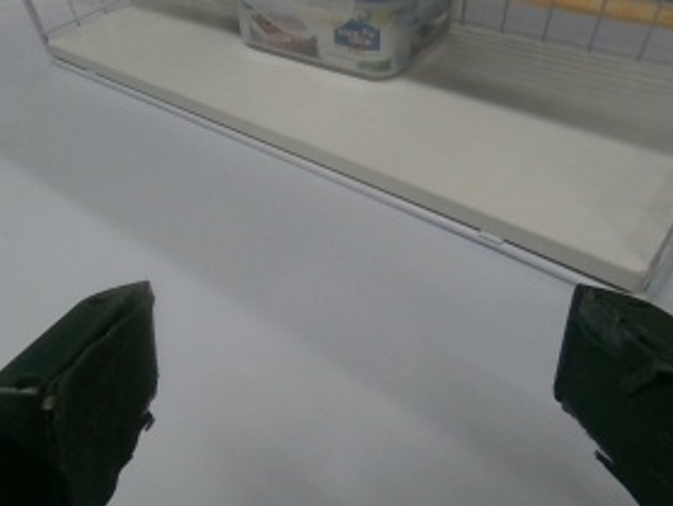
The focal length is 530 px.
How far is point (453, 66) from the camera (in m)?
0.290
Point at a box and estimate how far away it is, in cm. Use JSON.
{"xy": [359, 37], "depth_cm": 26.8}
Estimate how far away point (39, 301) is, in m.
0.216
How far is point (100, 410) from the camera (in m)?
0.073
